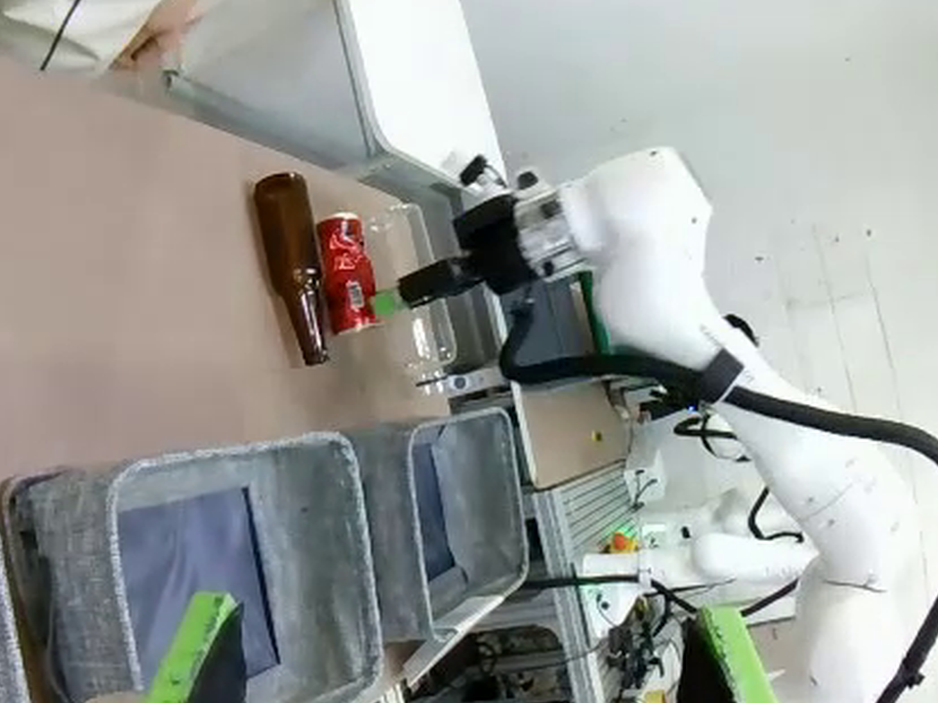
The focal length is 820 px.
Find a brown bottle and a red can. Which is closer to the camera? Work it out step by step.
Brown bottle: at (283, 206), depth ≈ 79.6 cm
Red can: at (349, 279), depth ≈ 88.2 cm
Comparison: 79.6 < 88.2
Answer: brown bottle
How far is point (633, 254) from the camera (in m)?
0.688
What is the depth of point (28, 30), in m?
0.651
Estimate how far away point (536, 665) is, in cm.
204.4
